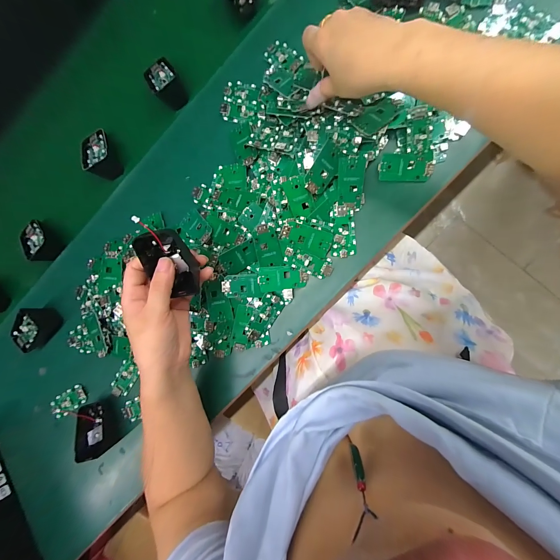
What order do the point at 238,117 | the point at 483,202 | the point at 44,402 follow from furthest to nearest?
the point at 483,202 > the point at 44,402 > the point at 238,117

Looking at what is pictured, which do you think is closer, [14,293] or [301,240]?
[301,240]

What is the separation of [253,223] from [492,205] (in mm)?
1034

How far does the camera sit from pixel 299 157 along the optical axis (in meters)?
0.330

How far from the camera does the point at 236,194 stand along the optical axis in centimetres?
35.8

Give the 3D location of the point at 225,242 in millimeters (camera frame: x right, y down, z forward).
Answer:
(-70, -49, 342)

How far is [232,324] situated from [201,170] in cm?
22.5

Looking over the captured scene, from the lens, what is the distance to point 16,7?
678 mm

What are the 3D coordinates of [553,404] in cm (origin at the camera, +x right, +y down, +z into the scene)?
(14.8, 6.7, 14.3)

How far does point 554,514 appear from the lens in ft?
0.343

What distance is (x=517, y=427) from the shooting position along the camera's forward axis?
14.8 centimetres

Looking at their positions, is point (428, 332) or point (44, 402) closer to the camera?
point (428, 332)

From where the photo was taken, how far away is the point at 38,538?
40.2 cm

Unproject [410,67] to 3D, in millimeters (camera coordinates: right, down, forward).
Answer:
(104, -169, 210)

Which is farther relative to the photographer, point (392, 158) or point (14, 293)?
point (14, 293)

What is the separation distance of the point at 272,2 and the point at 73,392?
64.8cm

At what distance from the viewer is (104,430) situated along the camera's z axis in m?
0.363

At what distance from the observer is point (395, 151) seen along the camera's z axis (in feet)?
1.110

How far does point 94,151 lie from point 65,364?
32.4cm

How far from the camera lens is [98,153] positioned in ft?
1.277

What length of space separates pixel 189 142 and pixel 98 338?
0.312 m

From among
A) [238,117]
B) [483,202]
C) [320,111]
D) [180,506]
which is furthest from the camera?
[483,202]

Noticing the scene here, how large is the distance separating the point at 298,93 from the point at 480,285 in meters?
1.015
